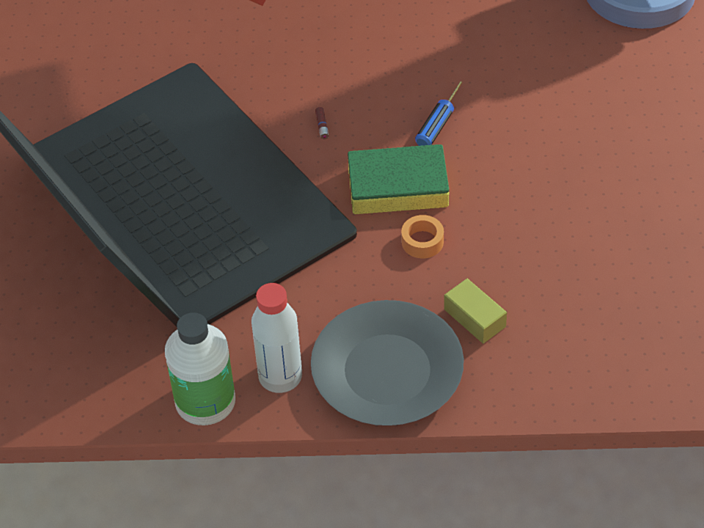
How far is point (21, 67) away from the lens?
82.03 inches

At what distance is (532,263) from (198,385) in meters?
0.415

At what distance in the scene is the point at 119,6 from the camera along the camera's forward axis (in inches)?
84.52

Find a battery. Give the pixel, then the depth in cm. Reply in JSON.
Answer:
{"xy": [322, 122], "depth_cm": 199.6}

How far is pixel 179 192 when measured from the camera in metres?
1.933

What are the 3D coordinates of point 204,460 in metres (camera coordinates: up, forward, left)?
(-0.286, 2.441, 0.215)

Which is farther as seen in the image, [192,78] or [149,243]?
[192,78]

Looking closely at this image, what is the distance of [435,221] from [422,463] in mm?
638

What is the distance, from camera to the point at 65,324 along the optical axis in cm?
183.4

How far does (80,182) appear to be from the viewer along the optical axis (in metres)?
1.946

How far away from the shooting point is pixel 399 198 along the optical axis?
1902 millimetres

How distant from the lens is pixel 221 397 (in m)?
1.721

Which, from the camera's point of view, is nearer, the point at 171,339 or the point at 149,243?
the point at 171,339

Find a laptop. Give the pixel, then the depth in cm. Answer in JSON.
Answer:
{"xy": [186, 195], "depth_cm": 192.8}

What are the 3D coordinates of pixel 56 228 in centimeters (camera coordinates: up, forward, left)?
(4.1, 192.0, 33.8)

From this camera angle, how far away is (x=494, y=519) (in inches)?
93.19

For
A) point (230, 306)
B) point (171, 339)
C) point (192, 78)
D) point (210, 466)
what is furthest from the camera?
point (210, 466)

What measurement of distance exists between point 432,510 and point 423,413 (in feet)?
2.236

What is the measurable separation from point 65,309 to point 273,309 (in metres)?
0.296
